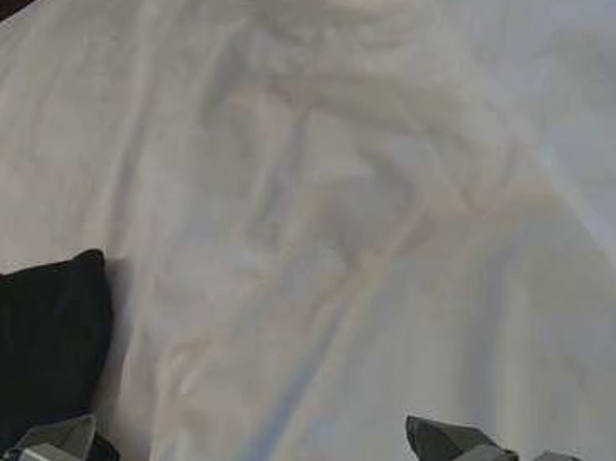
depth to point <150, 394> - 0.435 meters.
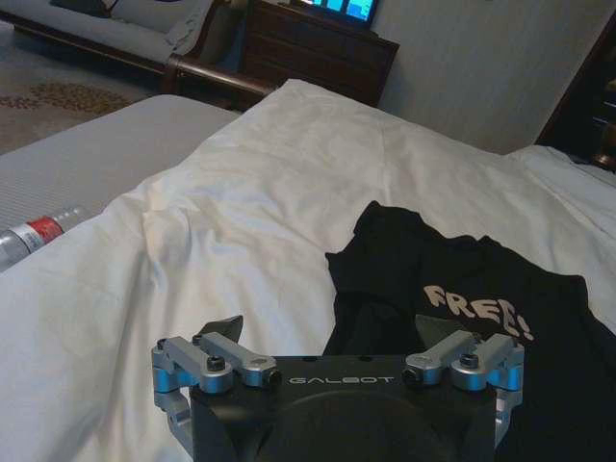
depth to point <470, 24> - 3.092 meters.
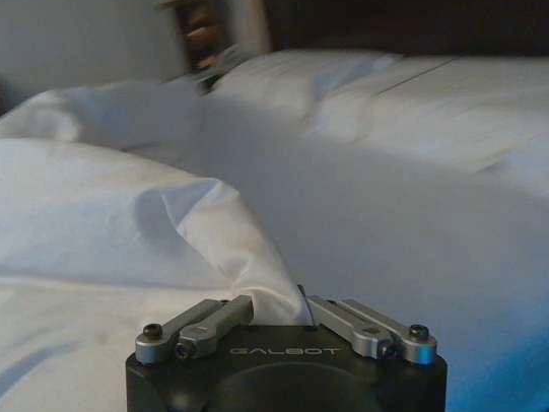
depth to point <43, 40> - 2.893 meters.
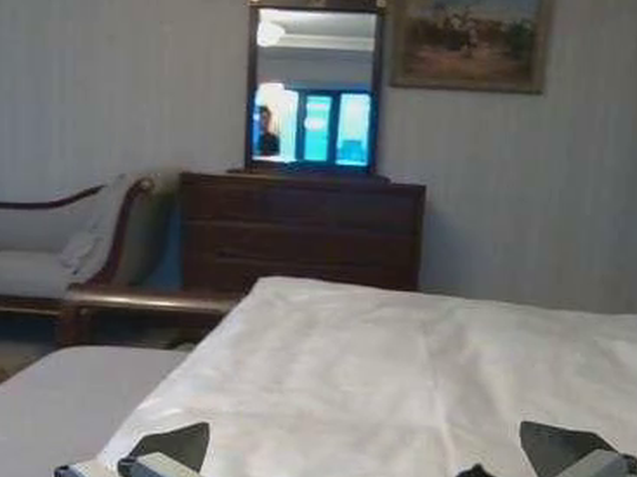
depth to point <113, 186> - 3.235 meters.
